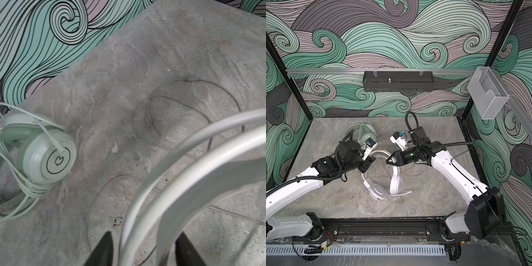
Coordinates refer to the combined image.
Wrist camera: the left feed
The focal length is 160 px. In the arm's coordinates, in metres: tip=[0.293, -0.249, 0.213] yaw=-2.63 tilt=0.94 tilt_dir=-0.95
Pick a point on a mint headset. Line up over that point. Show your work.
Mint headset: pixel (37, 157)
Where the gripper would land: (142, 238)
Error right in the picture ≈ -0.191 m
Error up in the picture ≈ 0.109 m
Picture right, in the arm's axes = (cos(yaw), sin(yaw)) = (cos(-2.63), sin(-2.63)) = (-0.872, -0.490)
Picture up, in the arm's axes = (-sin(yaw), cos(yaw)) = (0.490, -0.872)
Move = error right × picture right + error up × picture up = -0.191 × (-0.872, -0.490) + 0.109 × (0.490, -0.872) = (0.220, -0.001) m
New position = tip + move = (0.293, -0.249) + (0.220, -0.001) = (0.513, -0.250) m
Length of the move = √(0.220² + (-0.001)²) = 0.220 m
Lined up before the move (within 0.02 m)? 0.220 ≥ 0.02, so no
